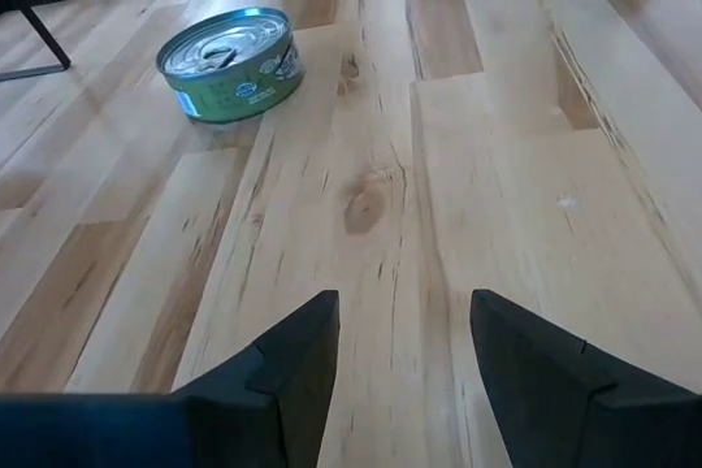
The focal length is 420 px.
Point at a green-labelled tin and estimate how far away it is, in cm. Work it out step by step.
Pixel: (232, 64)
Edges: (171, 86), (295, 45)
Apparent size = sqrt((295 - 171)^2 + (86 - 45)^2) = 131 px
Physical size: about 7.7 cm
Distance from the camera = focal length * physical size / apparent size = 420 * 7.7 / 131 = 24.7 cm
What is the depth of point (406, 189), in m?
0.191
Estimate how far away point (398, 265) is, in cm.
16.3
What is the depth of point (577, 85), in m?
0.218
